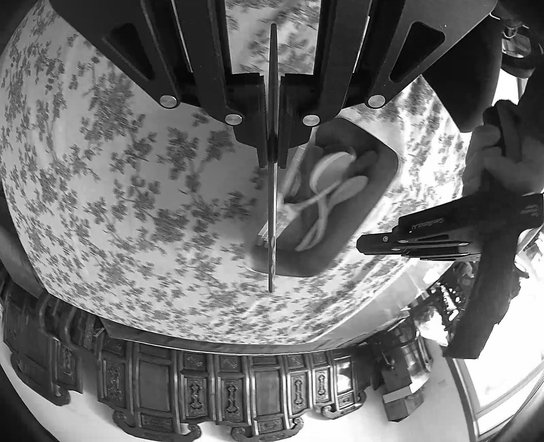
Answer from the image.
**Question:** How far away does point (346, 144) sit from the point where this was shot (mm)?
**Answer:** Maybe 235 mm.

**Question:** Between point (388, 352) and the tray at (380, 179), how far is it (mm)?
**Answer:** Close to 1898 mm.

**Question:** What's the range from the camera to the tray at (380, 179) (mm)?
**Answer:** Looks like 226 mm.

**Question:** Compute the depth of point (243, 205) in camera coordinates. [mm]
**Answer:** Looks like 264 mm.

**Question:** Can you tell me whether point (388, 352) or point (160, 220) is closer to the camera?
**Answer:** point (160, 220)

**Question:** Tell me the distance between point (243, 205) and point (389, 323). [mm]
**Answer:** About 1554 mm apart.

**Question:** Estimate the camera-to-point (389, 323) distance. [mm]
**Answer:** It's about 1220 mm away.

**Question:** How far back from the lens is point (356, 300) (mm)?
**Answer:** I'd estimate 517 mm.

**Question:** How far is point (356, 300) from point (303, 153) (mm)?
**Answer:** I'd say 474 mm.

